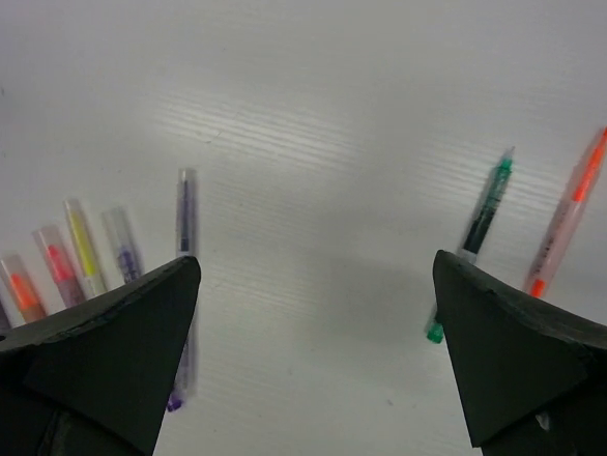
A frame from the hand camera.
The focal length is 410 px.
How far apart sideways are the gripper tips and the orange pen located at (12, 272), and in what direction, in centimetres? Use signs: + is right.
-22.1

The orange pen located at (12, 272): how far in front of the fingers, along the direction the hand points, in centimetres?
7.3

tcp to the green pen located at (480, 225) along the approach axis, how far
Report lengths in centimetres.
6.5

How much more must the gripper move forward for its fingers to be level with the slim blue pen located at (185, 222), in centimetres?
8.5

